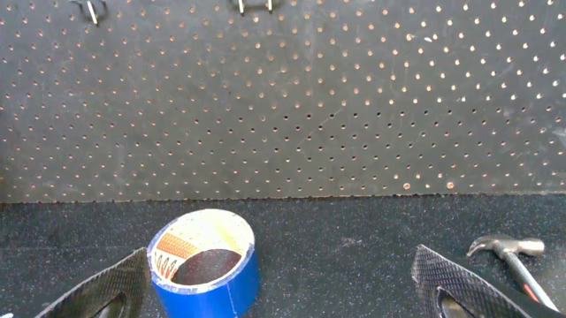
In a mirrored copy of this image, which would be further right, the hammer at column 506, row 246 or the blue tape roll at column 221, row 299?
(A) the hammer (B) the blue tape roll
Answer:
B
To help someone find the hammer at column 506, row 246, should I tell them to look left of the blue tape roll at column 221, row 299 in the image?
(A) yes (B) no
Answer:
B
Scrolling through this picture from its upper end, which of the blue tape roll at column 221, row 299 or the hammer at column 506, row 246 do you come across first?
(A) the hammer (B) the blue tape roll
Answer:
A
